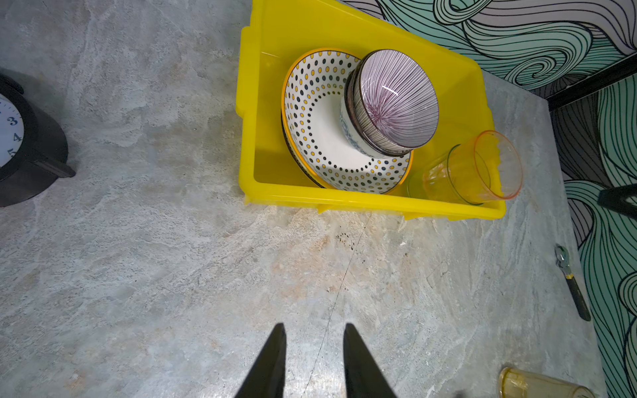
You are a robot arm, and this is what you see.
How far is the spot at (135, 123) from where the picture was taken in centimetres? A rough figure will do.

Approx. 26 centimetres

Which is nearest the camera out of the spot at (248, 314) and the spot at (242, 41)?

The spot at (242, 41)

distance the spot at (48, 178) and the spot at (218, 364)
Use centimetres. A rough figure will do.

Approx. 25 centimetres

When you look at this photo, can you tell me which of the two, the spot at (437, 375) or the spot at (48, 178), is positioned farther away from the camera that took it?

The spot at (437, 375)

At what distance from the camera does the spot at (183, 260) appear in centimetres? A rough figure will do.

Approx. 25 centimetres

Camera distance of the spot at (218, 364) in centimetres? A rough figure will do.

Approx. 25 centimetres

